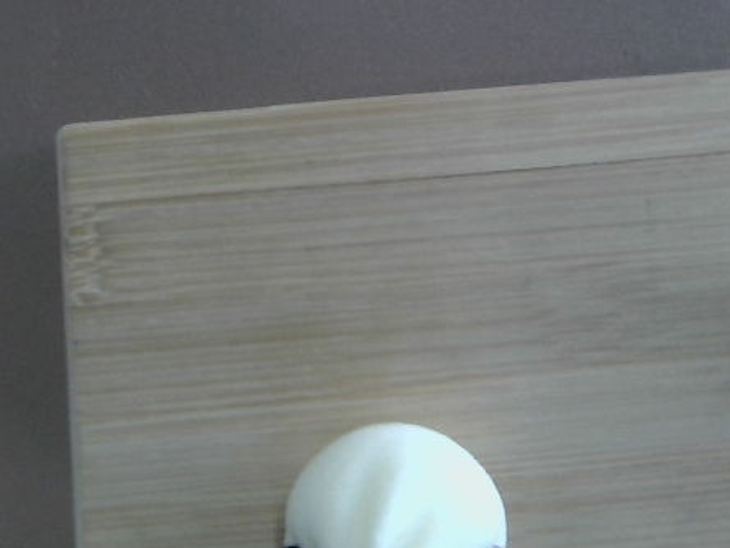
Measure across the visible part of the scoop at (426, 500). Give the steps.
Physical span ≈ 4.3 cm
Edge pixels: (289, 500), (501, 500)
Apparent span = 501 − 289 = 212 px
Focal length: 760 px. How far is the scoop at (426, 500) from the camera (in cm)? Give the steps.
Depth = focal length × physical span / apparent span = 760 × 4.3 / 212 = 15.4 cm
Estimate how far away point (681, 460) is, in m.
0.170
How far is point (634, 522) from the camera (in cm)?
16.9
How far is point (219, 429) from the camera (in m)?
0.169
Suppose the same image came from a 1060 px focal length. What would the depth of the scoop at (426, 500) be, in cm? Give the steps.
Depth = focal length × physical span / apparent span = 1060 × 4.3 / 212 = 21.5 cm
